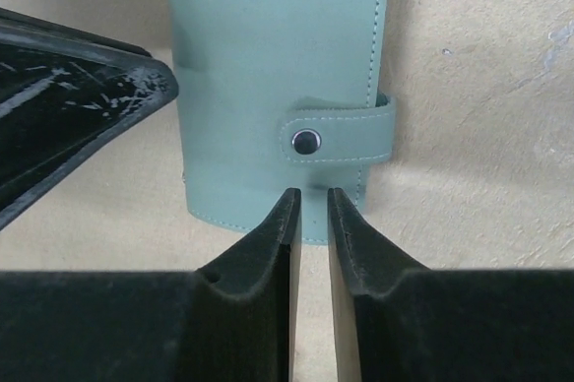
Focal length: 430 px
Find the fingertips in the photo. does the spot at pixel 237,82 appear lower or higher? higher
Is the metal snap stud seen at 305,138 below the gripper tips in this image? no
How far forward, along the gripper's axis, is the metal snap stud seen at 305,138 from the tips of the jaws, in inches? 0.6
